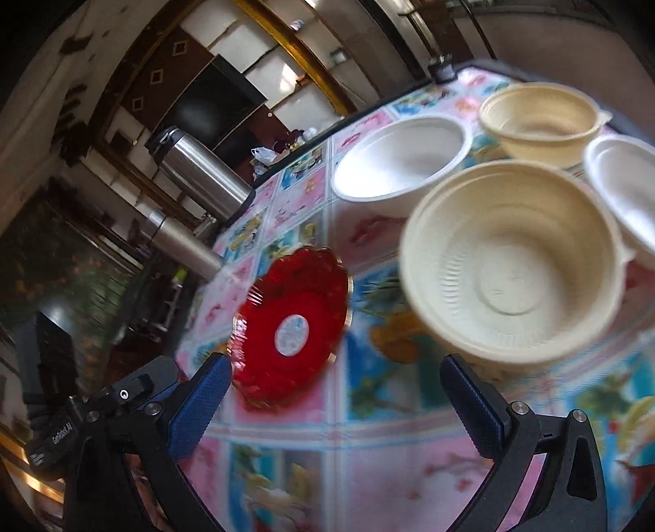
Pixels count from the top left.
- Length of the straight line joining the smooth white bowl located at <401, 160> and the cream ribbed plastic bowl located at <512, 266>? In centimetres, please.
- Approx. 18.1 centimetres.
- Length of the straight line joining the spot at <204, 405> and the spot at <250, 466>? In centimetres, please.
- Approx. 17.5 centimetres.
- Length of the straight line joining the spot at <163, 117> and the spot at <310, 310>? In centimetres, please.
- Approx. 267.6 centimetres.
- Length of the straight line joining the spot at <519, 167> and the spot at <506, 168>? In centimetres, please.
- Approx. 1.2 centimetres.
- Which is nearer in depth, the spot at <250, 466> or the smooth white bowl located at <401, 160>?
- The spot at <250, 466>.
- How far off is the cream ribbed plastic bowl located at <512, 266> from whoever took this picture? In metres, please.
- Approx. 0.151 metres.
